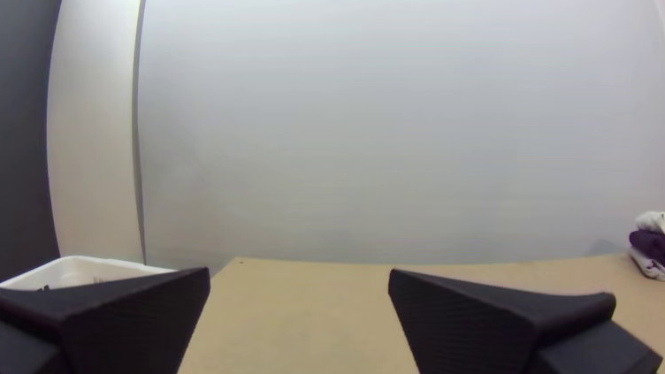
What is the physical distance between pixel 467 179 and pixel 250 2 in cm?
65.8

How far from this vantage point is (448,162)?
64.5 centimetres

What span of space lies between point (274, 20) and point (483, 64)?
1.609ft

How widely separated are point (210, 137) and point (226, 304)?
47.1 cm

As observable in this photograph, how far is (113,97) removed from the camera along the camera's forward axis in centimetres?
70.6

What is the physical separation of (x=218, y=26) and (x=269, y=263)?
58.3 centimetres

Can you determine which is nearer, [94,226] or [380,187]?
[380,187]

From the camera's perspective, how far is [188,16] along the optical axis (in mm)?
646

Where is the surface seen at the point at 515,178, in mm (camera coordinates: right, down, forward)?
(437, -25, 633)

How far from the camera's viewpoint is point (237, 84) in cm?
66.1

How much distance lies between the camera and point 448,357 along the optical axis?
68mm

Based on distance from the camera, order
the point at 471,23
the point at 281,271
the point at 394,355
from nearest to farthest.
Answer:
the point at 394,355 → the point at 281,271 → the point at 471,23

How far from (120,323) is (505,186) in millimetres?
746

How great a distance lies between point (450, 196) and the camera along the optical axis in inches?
25.81

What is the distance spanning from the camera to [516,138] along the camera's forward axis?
0.620 m

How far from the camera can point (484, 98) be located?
2.014 feet

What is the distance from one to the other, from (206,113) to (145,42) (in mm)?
314

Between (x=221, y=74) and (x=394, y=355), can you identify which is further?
(x=221, y=74)

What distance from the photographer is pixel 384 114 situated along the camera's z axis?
64.1 cm

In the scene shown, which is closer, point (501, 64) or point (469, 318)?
point (469, 318)

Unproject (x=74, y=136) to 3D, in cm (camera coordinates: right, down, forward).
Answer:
(-85.7, -18.4, 74.5)

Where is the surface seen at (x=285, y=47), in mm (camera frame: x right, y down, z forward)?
(-100, -319, 637)

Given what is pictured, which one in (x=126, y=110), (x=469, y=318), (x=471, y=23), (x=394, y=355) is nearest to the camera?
(x=469, y=318)
